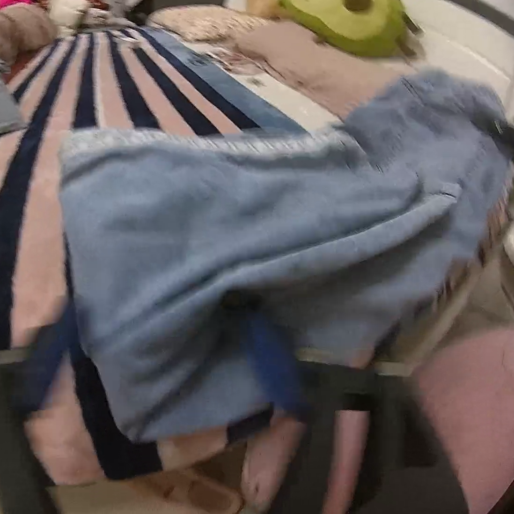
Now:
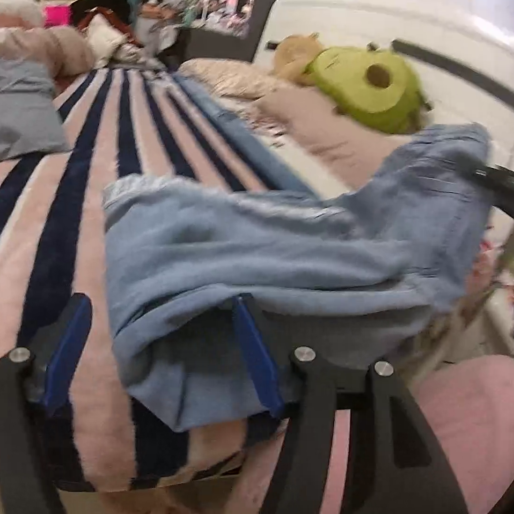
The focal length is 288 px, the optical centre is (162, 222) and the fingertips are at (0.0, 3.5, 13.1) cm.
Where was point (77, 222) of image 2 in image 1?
[21, 207]
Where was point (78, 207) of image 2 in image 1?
[24, 189]
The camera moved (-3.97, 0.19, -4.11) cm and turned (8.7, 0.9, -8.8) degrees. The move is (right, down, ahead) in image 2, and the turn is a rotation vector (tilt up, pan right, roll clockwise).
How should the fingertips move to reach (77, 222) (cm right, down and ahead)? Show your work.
Same point in image 1: (21, 207)
Lens distortion: too large to triangulate
Estimated depth ≈ 26.3 cm
Right of the camera ≈ -8.0 cm
Down from the camera ≈ 0.0 cm
Offset = (right, down, depth) − fingertips = (-8.0, 0.0, 26.3) − (0.0, 3.5, 13.1) = (-8.0, -3.5, 13.2) cm
Between the fingers? no
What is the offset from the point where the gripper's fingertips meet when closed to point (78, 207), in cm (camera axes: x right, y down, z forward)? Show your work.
Same point in image 1: (24, 189)
Lens distortion: too large to triangulate
Estimated depth ≈ 28.4 cm
Right of the camera ≈ -8.5 cm
Down from the camera ≈ -1.6 cm
Offset = (right, down, depth) − fingertips = (-8.5, -1.6, 28.4) − (0.0, 3.5, 13.1) = (-8.5, -5.1, 15.3) cm
Between the fingers? no
